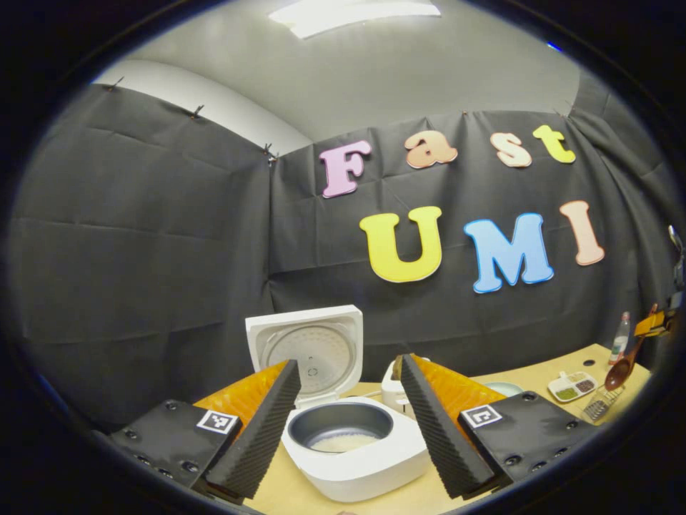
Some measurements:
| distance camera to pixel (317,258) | 1103 millimeters |
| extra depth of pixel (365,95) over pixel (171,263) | 1433 millimeters |
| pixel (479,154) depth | 811 millimeters |
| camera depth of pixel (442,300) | 833 millimeters |
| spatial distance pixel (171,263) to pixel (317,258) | 675 millimeters |
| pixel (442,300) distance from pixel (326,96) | 2934 millimeters |
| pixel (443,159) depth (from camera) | 901 millimeters |
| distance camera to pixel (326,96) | 2216 millimeters |
